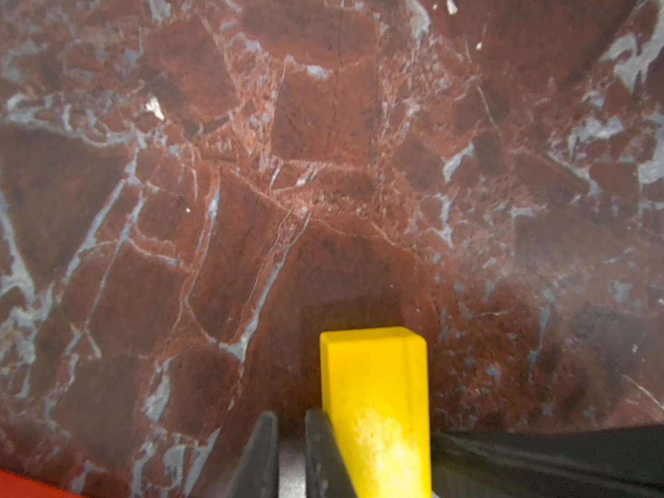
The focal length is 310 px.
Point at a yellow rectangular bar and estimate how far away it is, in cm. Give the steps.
Position in the image: (375, 387)
Endpoints: (333, 431), (428, 427)
Span in pixels = sqrt((428 - 333)**2 + (431 - 427)**2) = 95 px
Actual span ~ 2.8 cm
Depth = focal length * actual span / span in pixels = 310 * 2.8 / 95 = 9.1 cm
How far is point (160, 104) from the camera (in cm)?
9.6
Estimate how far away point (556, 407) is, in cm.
10.8
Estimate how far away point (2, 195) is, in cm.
9.2
